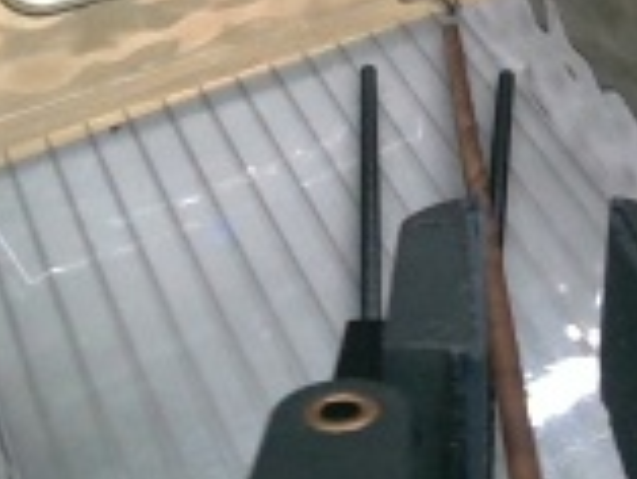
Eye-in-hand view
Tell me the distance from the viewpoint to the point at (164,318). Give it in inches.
The point at (164,318) sits about 8.1 in away.
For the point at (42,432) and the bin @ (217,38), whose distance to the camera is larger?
The farther one is the bin @ (217,38).
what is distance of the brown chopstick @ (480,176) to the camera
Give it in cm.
22.2 cm.
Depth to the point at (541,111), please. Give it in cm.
It's 23.3 cm away.
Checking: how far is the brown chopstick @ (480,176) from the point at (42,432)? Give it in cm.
That's roughly 11.6 cm.
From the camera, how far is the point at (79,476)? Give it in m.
The depth is 0.188 m.
